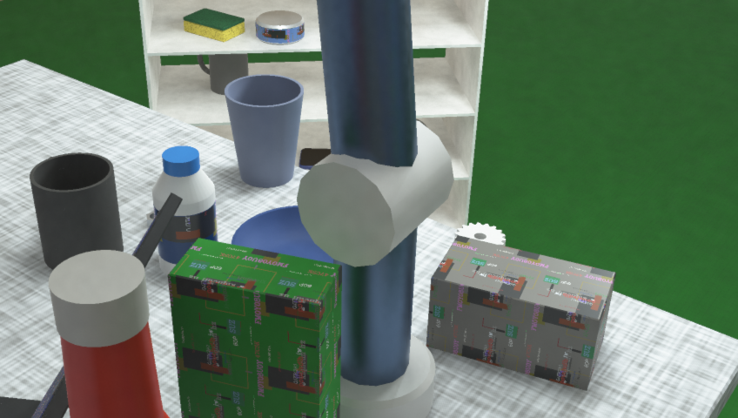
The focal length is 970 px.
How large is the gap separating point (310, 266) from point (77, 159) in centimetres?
37.1

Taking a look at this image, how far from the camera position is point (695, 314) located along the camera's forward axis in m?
1.944

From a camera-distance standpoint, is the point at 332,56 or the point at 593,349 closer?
the point at 332,56

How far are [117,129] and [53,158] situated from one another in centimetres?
23.3

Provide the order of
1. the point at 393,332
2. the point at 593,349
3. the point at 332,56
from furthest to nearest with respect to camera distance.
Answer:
1. the point at 593,349
2. the point at 393,332
3. the point at 332,56

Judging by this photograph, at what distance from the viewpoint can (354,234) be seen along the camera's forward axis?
0.587 m

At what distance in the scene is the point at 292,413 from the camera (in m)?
0.568

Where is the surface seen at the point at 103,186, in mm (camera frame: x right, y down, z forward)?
(-220, -18, 800)

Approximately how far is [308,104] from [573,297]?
3.740 ft

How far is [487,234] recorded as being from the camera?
2.801ft

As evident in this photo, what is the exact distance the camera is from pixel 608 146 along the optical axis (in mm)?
2565

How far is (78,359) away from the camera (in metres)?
0.311

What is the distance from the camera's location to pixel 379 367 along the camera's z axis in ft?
2.147

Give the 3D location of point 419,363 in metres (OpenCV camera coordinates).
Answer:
(0.035, 0.109, 0.684)

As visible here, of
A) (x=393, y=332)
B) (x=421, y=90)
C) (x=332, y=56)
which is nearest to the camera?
(x=332, y=56)

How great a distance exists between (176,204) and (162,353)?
21.0cm

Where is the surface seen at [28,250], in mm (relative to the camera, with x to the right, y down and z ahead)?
(-301, 37, 854)

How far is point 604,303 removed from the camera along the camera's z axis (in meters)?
0.698

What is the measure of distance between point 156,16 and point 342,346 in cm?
126.3

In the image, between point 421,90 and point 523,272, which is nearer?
point 523,272

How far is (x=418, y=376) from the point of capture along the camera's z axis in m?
0.672

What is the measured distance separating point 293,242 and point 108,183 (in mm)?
171
